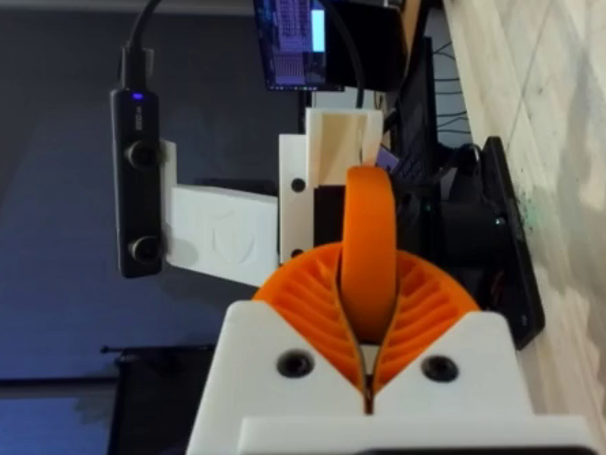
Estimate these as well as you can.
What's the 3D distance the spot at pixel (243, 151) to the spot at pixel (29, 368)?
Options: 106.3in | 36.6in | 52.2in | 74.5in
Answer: 52.2in
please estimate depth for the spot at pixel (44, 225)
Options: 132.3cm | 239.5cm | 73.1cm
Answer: 239.5cm
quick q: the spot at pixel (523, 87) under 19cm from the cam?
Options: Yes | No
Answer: No
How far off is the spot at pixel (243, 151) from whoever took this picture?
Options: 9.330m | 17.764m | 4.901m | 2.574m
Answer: 2.574m
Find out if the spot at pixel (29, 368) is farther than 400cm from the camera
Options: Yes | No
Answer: No
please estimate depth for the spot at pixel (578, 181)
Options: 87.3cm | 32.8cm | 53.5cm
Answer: 32.8cm
